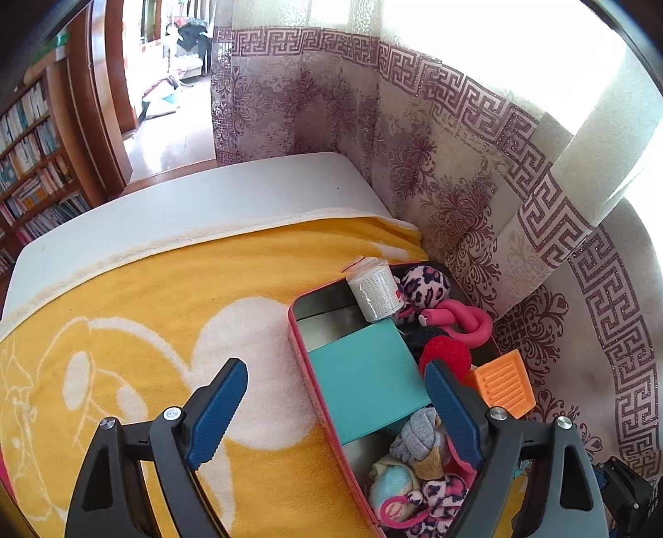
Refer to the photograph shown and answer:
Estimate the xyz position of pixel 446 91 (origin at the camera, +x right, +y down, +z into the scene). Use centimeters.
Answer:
(11.0, -19.9, 17.7)

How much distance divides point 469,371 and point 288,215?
262 millimetres

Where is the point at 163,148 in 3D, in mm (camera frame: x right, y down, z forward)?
(-1386, -1150, 1460)

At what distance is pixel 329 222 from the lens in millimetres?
310

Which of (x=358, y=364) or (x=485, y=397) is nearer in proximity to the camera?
(x=485, y=397)

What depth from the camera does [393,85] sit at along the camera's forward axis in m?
0.21

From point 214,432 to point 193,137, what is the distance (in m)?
2.28

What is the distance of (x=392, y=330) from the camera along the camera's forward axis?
20.3 centimetres

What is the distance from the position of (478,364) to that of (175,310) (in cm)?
33.9

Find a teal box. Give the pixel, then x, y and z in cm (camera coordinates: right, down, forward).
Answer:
(365, 380), at (2.2, 6.8, 18.4)

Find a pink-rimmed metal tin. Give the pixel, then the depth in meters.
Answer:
(296,326), 0.199 meters

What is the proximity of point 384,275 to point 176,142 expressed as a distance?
2.21m

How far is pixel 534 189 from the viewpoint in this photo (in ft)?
0.44

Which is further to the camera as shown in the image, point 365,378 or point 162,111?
point 162,111

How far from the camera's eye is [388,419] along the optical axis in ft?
0.55

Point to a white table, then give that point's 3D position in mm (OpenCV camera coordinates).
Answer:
[206,198], at (-199, -143, 339)

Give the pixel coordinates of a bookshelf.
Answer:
[29,165]

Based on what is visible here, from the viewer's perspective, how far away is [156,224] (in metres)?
0.30

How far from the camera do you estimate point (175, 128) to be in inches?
63.88

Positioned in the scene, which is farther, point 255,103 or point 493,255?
point 255,103

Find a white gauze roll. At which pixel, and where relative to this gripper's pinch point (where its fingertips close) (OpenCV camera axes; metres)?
(375,291), offset (0.032, -0.034, 0.074)

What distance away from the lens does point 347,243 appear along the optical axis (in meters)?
0.31
